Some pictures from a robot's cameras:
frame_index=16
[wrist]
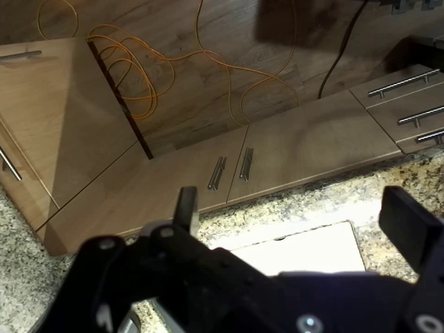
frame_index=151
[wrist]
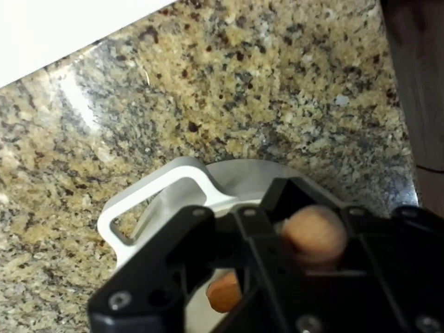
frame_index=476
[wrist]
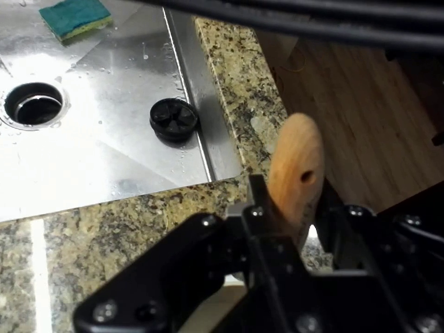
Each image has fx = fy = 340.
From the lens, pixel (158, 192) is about 0.4 meters away.
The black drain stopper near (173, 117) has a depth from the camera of 0.6 meters.
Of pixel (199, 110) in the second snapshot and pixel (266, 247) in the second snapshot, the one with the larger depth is pixel (199, 110) in the second snapshot.
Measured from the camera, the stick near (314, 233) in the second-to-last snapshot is 0.1 meters away.
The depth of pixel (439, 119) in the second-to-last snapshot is 1.3 meters.
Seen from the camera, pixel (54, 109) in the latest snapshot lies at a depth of 0.6 meters.
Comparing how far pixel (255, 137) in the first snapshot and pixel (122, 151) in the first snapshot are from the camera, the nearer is pixel (255, 137) in the first snapshot.
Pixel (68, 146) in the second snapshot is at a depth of 0.3 meters.
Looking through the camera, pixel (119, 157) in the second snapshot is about 0.3 meters away.
